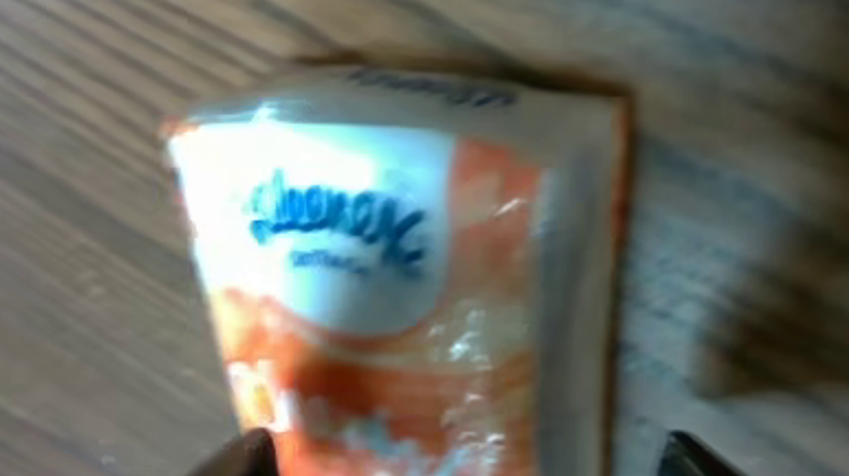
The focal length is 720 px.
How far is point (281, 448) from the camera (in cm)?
10.1
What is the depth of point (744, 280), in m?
0.091
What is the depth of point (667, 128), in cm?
8.7
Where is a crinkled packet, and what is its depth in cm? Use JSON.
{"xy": [404, 197], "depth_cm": 7.7}
